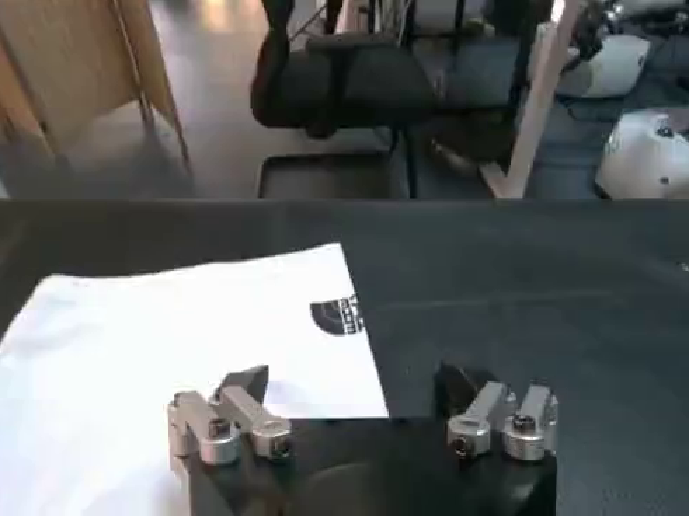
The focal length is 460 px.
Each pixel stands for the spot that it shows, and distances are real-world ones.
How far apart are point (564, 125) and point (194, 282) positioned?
2.275 metres

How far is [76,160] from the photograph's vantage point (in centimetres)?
198.1

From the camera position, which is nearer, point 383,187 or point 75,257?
point 75,257

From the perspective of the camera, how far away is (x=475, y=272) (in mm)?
278

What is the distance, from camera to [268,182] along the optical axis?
186.1 centimetres

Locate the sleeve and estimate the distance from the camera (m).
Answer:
(163, 351), 0.239 m

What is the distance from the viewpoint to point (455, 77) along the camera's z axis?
251.8 centimetres

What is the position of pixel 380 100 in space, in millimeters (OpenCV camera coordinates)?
(101, -441, 1289)

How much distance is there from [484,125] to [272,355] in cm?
199.7

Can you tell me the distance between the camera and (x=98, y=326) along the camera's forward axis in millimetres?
252

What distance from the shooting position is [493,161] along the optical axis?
1.793m

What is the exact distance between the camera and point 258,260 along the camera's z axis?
28.7 cm

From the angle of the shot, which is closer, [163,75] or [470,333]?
[470,333]

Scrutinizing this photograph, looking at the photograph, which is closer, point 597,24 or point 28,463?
point 28,463

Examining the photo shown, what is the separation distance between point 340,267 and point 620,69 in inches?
98.26

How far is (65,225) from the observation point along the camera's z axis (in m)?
0.313

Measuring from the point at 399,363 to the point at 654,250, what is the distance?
18.9cm

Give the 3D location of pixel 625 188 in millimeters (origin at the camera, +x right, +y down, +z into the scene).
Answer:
(999, -247, 1643)
